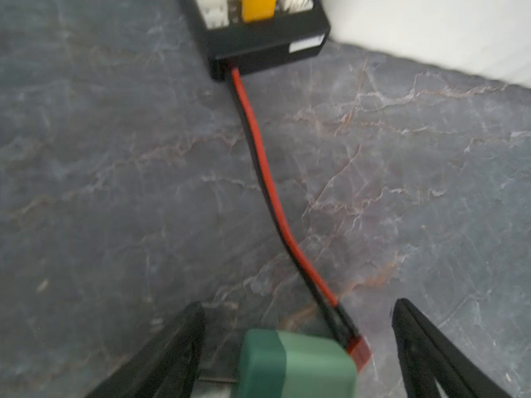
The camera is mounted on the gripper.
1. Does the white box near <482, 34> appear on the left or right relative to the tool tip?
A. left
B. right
B.
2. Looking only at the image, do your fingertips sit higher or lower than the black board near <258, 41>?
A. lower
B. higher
A.
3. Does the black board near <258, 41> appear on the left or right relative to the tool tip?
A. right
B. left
B.
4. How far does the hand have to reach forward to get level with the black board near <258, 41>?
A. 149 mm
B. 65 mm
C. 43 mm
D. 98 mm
B.
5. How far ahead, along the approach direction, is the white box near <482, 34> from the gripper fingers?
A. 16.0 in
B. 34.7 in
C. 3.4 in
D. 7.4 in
C.
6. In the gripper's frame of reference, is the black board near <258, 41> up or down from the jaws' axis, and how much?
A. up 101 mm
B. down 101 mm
A.
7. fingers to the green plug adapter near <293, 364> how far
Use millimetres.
15 mm
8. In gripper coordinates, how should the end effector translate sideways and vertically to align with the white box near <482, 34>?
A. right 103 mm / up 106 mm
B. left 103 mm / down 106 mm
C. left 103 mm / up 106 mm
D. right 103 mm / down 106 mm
A.
